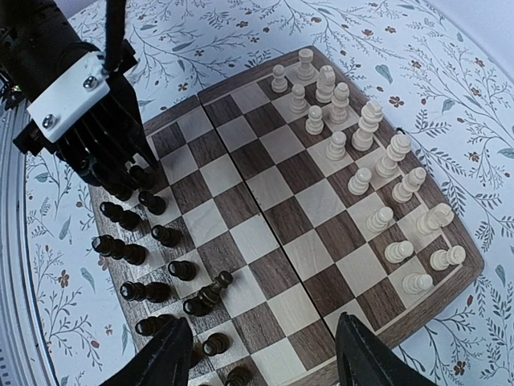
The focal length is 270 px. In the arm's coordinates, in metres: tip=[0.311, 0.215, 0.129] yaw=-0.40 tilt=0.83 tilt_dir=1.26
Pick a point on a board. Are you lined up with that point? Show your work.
Board: pixel (265, 211)
Where the gripper would land if lowered straight down: (275, 314)
Gap right in the image ≈ -0.005 m
Gap up in the image ≈ 0.078 m
Image right, in the arm's axes = (cos(yaw), sin(yaw)) = (cos(-0.40), sin(-0.40)) = (0.921, -0.389)
Image up, in the arm's axes = (-sin(yaw), cos(yaw)) = (0.389, 0.921)
Move = gap right × image right + gap up × image up = -0.005 × (0.921, -0.389) + 0.078 × (0.389, 0.921) = (0.026, 0.074) m
Goal = tip + move = (0.311, 0.215) + (0.026, 0.074) = (0.337, 0.289) m
Distance to move = √(0.026² + 0.074²) = 0.078 m
Lined up (within 0.02 m)? 0.078 ≥ 0.02, so no
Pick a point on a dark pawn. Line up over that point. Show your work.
Dark pawn: pixel (182, 269)
Where the gripper would land if lowered straight down: (275, 314)
Gap right in the image ≈ -0.062 m
Gap up in the image ≈ 0.031 m
Image right, in the arm's axes = (cos(yaw), sin(yaw)) = (cos(-0.40), sin(-0.40)) = (0.921, -0.389)
Image up, in the arm's axes = (-sin(yaw), cos(yaw)) = (0.389, 0.921)
Move = gap right × image right + gap up × image up = -0.062 × (0.921, -0.389) + 0.031 × (0.389, 0.921) = (-0.045, 0.053) m
Goal = tip + move = (0.311, 0.215) + (-0.045, 0.053) = (0.266, 0.268) m
Distance to move = √((-0.045)² + 0.053²) = 0.070 m
Lined up already (within 0.02 m)? 0.070 ≥ 0.02, so no
